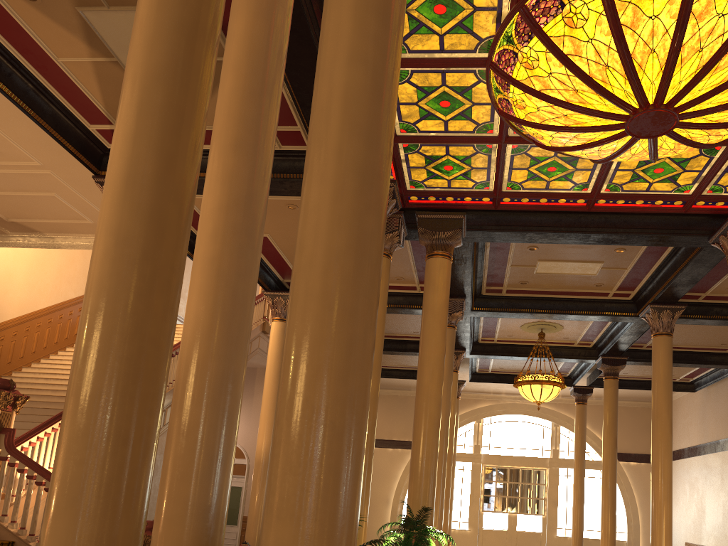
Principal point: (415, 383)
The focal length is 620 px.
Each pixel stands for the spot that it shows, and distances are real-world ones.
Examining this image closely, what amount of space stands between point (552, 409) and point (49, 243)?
17584mm

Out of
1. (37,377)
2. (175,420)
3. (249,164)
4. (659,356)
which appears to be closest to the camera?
(175,420)

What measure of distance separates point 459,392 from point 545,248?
396 inches

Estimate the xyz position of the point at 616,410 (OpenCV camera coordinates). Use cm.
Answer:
(498, 67, 1504)

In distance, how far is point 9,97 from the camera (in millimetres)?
6288

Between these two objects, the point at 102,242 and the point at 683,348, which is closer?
the point at 102,242

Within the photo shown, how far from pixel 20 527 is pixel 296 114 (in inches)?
225

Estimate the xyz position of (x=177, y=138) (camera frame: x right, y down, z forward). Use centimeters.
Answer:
(-97, -99, 251)

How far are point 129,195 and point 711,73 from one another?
4660mm

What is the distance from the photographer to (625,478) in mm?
22824

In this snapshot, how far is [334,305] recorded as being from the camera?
7.38 feet

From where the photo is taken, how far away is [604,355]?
15112 mm

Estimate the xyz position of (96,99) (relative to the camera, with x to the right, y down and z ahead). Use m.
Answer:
(-3.48, -3.07, 6.71)

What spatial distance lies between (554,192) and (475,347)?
26.6 ft

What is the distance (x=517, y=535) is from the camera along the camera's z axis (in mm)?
22992

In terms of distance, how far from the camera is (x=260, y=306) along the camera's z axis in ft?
54.0

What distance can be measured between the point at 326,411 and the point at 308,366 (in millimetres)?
180

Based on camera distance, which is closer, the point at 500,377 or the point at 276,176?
the point at 276,176

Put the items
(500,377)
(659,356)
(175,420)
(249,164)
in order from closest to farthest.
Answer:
(175,420) < (249,164) < (659,356) < (500,377)

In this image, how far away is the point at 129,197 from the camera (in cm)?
240

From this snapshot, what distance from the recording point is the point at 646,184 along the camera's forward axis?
768 cm

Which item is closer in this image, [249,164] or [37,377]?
[249,164]

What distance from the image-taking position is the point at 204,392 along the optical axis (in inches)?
122
